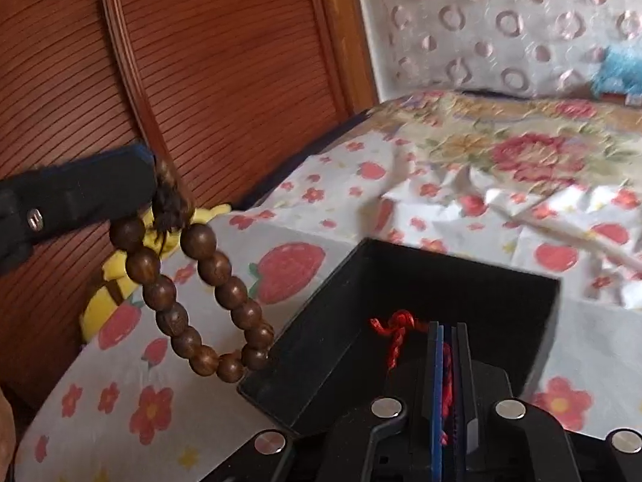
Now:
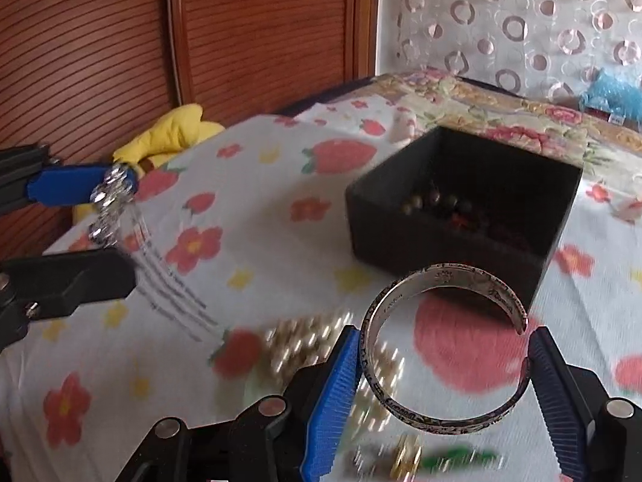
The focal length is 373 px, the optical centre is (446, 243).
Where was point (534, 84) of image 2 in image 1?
[542, 77]
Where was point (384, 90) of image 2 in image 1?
[380, 124]
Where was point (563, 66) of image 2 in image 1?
[568, 52]
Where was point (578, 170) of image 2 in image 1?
[554, 282]
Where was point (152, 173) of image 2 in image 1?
[121, 307]
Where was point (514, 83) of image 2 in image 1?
[522, 81]
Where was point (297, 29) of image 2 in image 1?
[273, 81]
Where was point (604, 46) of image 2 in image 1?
[605, 23]
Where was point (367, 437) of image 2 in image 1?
out of view
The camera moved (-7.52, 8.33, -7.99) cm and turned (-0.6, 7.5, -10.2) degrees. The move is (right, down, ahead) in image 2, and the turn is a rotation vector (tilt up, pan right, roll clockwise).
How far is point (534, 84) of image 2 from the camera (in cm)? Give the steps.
Same point in image 1: (542, 77)
Lens distortion: too large to triangulate
Depth ≈ 193.3 cm
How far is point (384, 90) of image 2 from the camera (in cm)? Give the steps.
Same point in image 1: (380, 124)
Lens distortion: too large to triangulate
Depth ≈ 120.4 cm
